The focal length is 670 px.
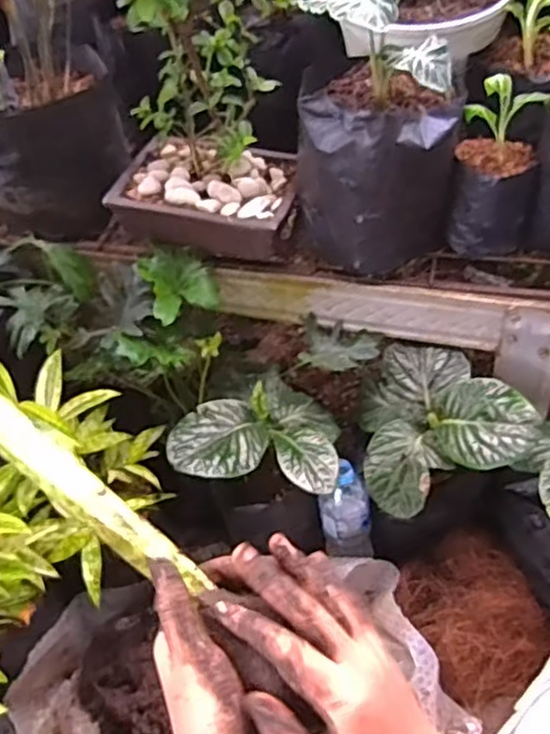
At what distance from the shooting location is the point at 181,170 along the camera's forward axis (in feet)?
2.868

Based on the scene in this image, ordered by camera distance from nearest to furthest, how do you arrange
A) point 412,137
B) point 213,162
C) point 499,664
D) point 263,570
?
point 263,570
point 412,137
point 499,664
point 213,162

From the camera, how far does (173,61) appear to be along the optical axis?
839 millimetres

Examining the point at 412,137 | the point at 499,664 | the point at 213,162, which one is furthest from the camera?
the point at 213,162

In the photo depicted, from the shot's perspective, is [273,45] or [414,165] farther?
[273,45]

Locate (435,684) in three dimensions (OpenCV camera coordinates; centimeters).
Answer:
(18.8, 37.1, 78.8)

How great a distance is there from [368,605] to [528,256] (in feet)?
1.649

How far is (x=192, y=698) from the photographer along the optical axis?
354 mm

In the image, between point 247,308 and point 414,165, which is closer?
point 414,165

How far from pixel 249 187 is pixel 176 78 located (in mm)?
168

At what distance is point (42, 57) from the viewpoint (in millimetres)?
855

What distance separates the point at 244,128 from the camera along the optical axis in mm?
802

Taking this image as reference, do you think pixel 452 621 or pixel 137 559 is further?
pixel 452 621

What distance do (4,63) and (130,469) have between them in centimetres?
57.3

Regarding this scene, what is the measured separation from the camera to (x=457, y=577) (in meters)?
0.872

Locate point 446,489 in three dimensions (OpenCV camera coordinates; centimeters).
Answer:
(23.2, 16.6, 90.6)

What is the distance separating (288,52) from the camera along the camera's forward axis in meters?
0.933

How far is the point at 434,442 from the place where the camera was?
2.755 ft

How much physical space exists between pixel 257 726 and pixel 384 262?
0.588m

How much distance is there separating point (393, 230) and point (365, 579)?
1.527 ft

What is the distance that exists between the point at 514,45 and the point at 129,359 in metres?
0.648

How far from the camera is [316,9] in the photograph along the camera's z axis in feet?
2.377

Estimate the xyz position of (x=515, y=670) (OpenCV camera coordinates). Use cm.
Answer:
(28.9, 36.5, 80.8)
